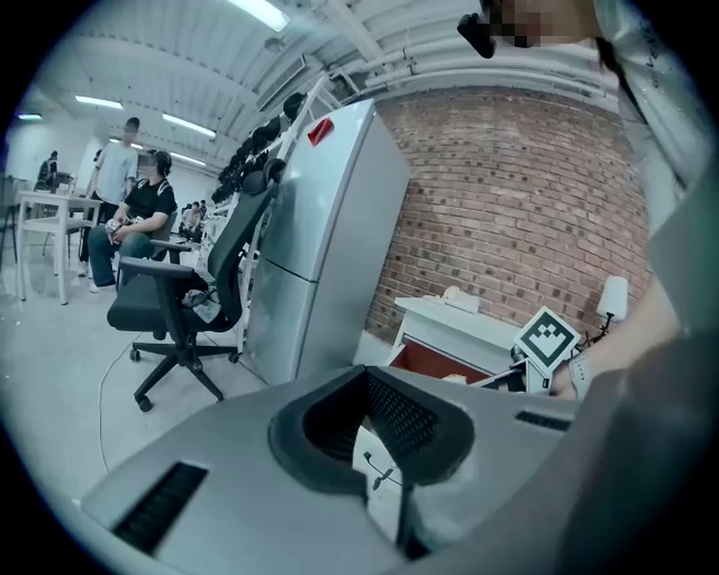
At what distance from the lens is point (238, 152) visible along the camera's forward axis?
1382 mm

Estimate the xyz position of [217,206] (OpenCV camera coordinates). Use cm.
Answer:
(-219.3, -121.0, 198.5)

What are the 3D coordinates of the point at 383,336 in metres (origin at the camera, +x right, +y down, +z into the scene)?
(0.147, 0.337, 1.082)

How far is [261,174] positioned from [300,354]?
35.08 inches

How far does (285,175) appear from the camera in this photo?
78.8cm

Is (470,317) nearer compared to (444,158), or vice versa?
(470,317)

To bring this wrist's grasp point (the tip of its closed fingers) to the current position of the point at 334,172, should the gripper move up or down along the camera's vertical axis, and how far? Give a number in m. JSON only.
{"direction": "up", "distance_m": 0.491}

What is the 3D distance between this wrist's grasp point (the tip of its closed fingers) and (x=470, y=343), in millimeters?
363

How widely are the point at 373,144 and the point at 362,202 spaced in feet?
0.915

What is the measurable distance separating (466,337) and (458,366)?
0.090m

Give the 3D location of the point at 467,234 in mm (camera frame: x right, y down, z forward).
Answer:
(589, -283, 827)

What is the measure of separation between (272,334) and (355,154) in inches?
34.42

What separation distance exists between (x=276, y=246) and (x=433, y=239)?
0.854 metres

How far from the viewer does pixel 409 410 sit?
6.6 cm

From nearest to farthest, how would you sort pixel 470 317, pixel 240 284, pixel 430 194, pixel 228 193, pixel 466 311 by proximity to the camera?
pixel 470 317
pixel 466 311
pixel 240 284
pixel 430 194
pixel 228 193

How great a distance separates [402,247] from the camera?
41.11 inches

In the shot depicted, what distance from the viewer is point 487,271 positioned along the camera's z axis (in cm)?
76.6

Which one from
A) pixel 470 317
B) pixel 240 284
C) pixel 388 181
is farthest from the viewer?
pixel 240 284

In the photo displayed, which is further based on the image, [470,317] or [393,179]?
[393,179]

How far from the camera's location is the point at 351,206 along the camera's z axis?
0.659 m

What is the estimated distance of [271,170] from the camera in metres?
0.629

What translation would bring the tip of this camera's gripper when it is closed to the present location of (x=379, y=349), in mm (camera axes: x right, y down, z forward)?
(111, 376, 968)

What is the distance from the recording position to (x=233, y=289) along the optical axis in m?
0.624

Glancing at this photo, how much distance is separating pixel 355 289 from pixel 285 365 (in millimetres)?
500

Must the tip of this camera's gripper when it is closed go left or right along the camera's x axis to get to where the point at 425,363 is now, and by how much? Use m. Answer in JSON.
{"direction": "right", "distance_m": 0.180}

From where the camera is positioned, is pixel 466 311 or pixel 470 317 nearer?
pixel 470 317

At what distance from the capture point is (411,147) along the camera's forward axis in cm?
102.6
